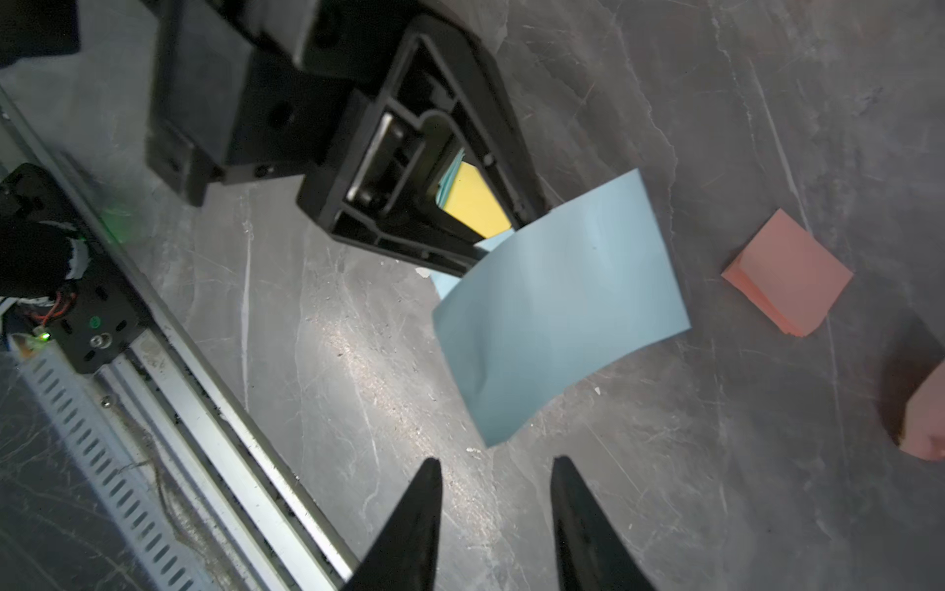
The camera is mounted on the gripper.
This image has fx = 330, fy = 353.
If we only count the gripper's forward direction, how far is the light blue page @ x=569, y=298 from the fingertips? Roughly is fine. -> About 3 centimetres.
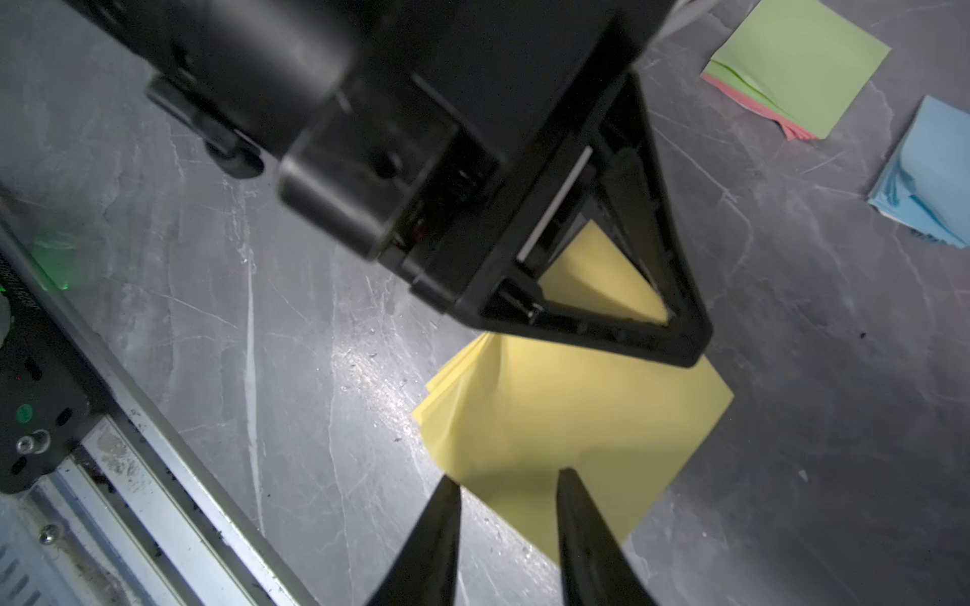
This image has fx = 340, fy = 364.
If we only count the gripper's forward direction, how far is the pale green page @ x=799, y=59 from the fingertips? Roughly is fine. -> About 17 centimetres.
